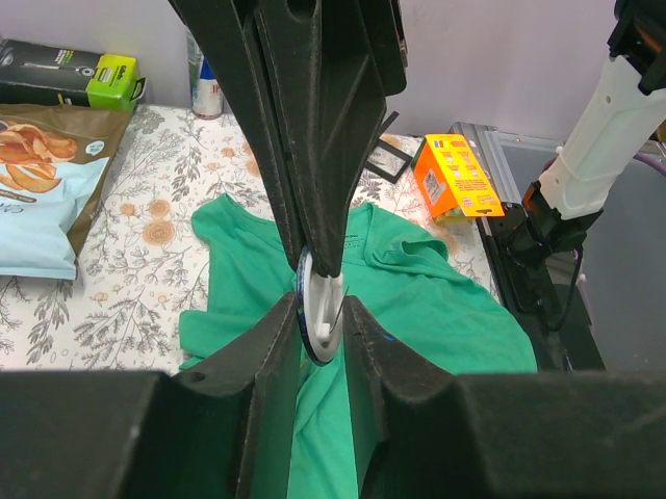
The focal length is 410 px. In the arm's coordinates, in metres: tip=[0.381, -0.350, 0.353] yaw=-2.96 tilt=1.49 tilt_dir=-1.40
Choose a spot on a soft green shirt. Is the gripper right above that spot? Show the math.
Soft green shirt: pixel (396, 269)
Where the gripper would land: (321, 302)
Error right in the picture ≈ 0.154 m
Error up in the picture ≈ 0.229 m
Picture right, in the arm's axes = (cos(yaw), sin(yaw)) = (cos(-2.96), sin(-2.96)) = (-0.984, -0.181)
Picture up, in the arm's axes = (-sin(yaw), cos(yaw)) = (0.181, -0.984)
Move = error right * picture right + error up * picture up = 0.154 * (-0.984, -0.181) + 0.229 * (0.181, -0.984) = (-0.110, -0.253) m
Target = tip + move = (0.381, -0.350) + (-0.110, -0.253) = (0.271, -0.603) m
Length of the move = sqrt((-0.110)^2 + (-0.253)^2) = 0.276 m
Lined up (within 0.02 m)? 0.276 >= 0.02, so no
